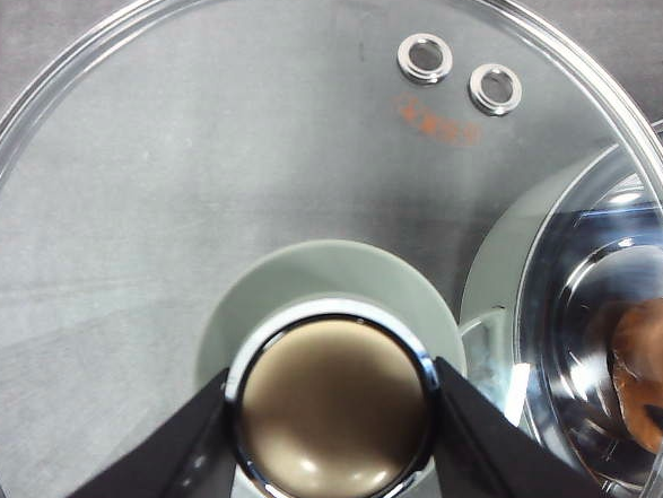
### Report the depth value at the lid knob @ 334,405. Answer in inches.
4.0 in

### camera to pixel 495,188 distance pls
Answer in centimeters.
40.0 cm

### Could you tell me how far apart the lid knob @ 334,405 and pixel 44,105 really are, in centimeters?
12.1 cm

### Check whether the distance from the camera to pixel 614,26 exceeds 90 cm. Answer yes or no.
no

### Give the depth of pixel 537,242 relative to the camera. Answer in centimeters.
25.1 cm

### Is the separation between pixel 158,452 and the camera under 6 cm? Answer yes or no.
no

